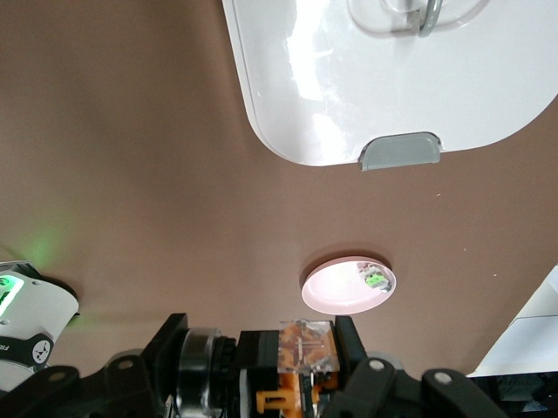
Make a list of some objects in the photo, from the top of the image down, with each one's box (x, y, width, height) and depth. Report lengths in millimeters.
1. white electronic device: [223, 0, 335, 170], 234 mm
2. pink round lid: [302, 256, 94, 58], 654 mm
3. white electronic device: [0, 261, 78, 134], 583 mm

